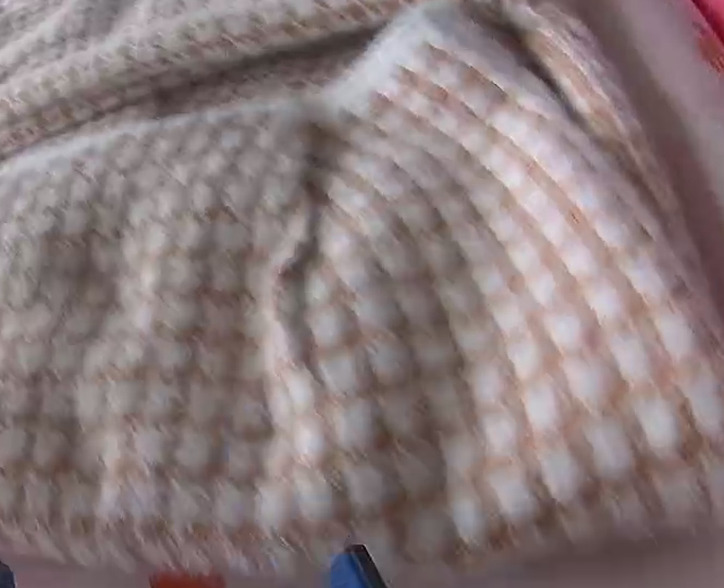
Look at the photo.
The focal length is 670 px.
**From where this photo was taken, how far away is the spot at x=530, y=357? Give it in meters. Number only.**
0.142

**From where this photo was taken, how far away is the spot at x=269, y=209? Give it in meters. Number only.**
0.183

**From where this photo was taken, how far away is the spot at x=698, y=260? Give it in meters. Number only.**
0.152

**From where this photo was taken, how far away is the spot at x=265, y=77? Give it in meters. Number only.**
0.249

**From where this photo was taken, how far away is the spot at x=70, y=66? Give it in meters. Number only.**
0.263

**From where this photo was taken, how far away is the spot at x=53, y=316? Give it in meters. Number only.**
0.178

